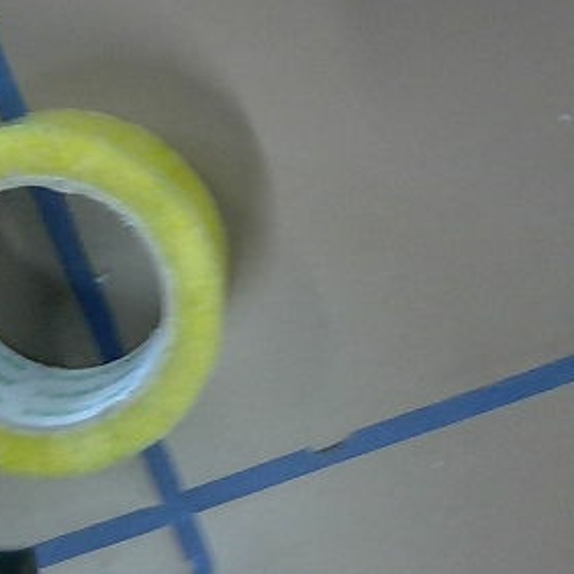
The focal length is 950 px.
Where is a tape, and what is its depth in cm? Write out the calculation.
Pixel: (9, 411)
Opposite edges: (41, 113), (41, 472)
Apparent size = 472 − 113 = 359 px
True size ≈ 11.4 cm
Depth = focal length × true size / apparent size = 950 × 11.4 / 359 = 30.2 cm
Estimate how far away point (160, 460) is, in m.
0.35
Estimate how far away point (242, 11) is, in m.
0.31
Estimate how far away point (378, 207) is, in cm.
32.9
